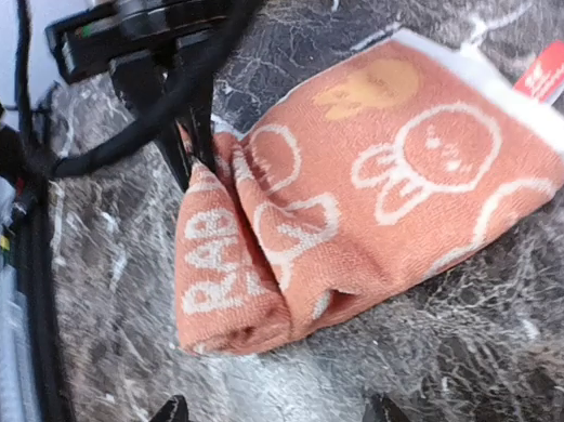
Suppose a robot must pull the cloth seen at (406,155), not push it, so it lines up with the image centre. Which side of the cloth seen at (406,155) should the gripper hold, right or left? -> left
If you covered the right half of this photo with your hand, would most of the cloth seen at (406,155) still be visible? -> no
